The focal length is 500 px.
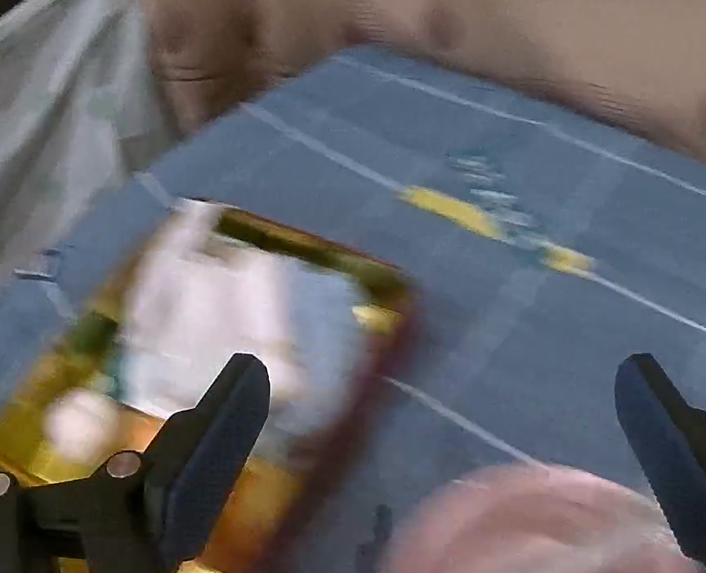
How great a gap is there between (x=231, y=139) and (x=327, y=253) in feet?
0.70

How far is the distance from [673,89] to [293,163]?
31.9 cm

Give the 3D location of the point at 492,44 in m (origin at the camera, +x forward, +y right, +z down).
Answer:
(0.411, 0.124, -0.223)

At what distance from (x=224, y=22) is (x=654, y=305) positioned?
666 millimetres

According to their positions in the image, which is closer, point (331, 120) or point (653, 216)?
point (653, 216)

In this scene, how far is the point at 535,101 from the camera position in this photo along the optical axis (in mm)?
404

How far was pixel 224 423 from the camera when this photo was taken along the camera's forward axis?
9.0 centimetres

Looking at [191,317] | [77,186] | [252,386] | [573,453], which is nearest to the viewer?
[252,386]

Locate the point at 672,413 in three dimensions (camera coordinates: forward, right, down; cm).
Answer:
(7.5, 5.5, 2.5)

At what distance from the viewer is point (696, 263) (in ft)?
0.90

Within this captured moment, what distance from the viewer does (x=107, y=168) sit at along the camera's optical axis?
0.75 meters

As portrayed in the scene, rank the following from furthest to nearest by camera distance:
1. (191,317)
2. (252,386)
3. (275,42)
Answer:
1. (275,42)
2. (191,317)
3. (252,386)

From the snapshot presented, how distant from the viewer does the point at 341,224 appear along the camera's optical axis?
1.163ft

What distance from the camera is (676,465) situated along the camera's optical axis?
7.0 centimetres

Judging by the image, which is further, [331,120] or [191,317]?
[331,120]

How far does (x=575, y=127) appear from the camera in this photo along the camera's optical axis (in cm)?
37.3

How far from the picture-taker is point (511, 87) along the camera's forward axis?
432 mm

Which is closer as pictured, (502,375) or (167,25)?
(502,375)

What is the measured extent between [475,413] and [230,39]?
0.66 m

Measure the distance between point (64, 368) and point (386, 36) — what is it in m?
0.45

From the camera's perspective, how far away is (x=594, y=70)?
0.36m

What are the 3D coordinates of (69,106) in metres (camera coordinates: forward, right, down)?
(0.685, -0.474, -0.266)
